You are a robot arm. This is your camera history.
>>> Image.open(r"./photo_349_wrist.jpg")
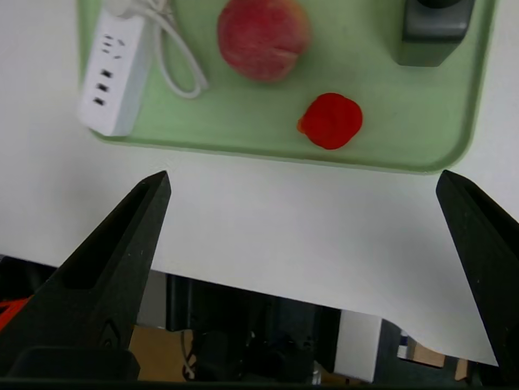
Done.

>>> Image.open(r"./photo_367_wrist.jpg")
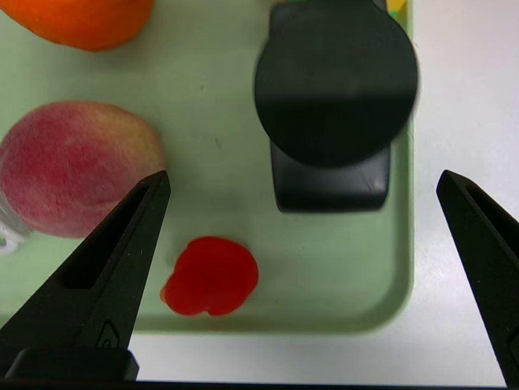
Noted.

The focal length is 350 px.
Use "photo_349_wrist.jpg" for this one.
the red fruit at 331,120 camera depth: 28.6 centimetres
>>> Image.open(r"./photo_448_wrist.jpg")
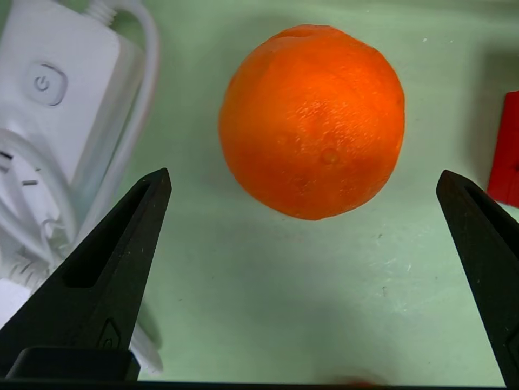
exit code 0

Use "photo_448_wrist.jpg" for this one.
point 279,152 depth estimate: 12.6 centimetres
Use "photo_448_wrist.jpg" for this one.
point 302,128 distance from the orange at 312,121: 0.4 centimetres
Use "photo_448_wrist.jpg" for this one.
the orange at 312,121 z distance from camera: 12.2 centimetres
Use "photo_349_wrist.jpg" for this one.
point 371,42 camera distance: 29.5 centimetres
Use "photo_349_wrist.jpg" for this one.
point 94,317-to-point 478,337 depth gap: 22.2 centimetres
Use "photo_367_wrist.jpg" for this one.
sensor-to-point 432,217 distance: 19.9 centimetres
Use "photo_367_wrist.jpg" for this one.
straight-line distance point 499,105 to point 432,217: 7.2 centimetres
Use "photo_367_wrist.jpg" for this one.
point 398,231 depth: 20.1 centimetres
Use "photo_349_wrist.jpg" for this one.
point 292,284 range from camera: 34.5 centimetres
